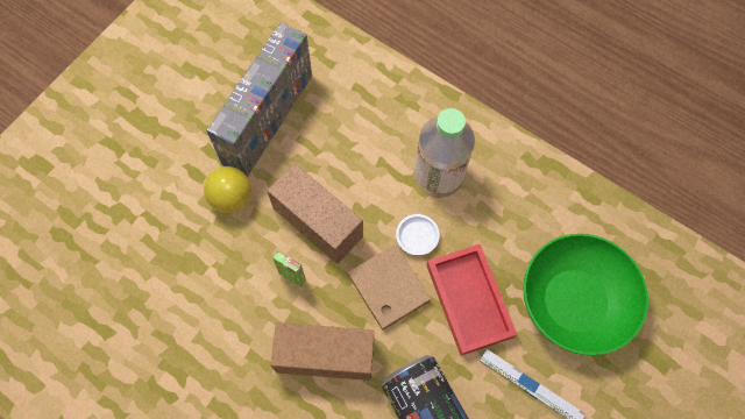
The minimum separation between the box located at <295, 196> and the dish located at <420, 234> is 4 cm.
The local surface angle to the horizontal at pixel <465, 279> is 0 degrees.
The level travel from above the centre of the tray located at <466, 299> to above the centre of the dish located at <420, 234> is 10 cm.
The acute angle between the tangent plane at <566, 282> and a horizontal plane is 0 degrees.
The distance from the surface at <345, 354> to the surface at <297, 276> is 11 cm.
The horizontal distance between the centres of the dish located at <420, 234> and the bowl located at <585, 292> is 20 cm.
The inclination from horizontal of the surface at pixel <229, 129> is 0 degrees.
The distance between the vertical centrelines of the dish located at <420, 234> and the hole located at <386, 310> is 10 cm.
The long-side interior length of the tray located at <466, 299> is 10 cm.
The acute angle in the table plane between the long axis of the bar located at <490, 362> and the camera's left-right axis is 34 degrees.
